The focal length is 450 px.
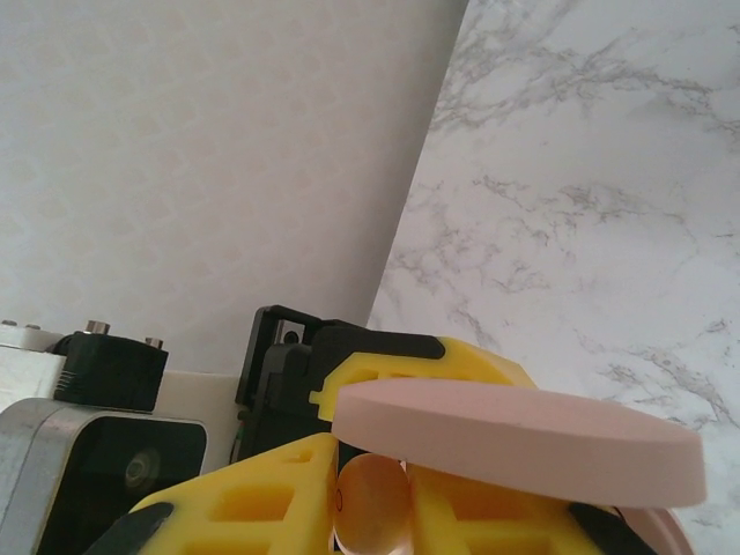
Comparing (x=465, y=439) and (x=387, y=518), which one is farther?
(x=387, y=518)

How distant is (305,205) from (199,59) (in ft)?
0.80

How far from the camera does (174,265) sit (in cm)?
62.6

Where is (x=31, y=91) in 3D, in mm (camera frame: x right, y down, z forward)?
(-386, -210, 507)

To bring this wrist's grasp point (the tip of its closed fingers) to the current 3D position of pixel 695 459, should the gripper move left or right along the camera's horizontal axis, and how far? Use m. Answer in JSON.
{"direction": "right", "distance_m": 0.041}

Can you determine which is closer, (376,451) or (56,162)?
(376,451)

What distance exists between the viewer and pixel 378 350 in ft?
0.39

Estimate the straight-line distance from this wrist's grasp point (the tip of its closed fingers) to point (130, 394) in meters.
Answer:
0.06

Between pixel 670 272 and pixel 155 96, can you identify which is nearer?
pixel 670 272

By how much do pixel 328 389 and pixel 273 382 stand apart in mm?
21

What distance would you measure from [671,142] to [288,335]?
40.4cm

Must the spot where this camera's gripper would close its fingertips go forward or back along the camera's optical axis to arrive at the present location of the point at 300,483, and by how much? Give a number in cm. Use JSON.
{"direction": "back", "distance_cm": 2.5}

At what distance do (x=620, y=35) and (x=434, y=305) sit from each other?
367 millimetres

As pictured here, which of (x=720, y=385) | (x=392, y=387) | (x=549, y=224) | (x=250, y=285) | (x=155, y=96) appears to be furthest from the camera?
(x=250, y=285)

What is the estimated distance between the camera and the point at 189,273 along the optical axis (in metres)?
0.64

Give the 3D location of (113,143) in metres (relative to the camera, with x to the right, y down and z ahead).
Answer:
(-0.321, -0.166, 0.558)

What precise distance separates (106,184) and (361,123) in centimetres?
37.9

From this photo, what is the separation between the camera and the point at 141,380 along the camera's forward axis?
0.11 m

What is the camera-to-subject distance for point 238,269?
673 mm

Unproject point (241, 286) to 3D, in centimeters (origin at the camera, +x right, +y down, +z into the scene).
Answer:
(-19.7, 1.3, 68.1)

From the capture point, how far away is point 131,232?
1.931 feet

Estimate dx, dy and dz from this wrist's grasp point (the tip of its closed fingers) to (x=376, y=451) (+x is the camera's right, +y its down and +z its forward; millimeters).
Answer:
(0, -9, -25)

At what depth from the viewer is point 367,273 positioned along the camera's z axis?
2.596 feet

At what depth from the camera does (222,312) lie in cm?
67.5

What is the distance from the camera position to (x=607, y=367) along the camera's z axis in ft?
1.31

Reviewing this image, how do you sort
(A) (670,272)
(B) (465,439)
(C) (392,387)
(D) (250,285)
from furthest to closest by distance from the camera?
(D) (250,285)
(A) (670,272)
(C) (392,387)
(B) (465,439)

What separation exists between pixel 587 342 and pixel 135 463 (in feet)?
1.35
